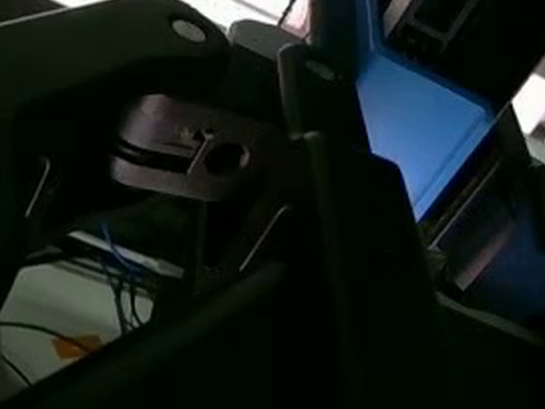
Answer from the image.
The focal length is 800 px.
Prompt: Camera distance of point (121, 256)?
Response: About 47.5 inches.

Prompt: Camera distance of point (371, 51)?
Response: About 4.8 inches.

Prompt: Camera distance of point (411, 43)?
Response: About 4.9 inches.

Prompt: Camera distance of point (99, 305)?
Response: About 56.1 inches.

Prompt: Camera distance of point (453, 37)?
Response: About 4.8 inches.

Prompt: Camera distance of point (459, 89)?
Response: About 4.9 inches.

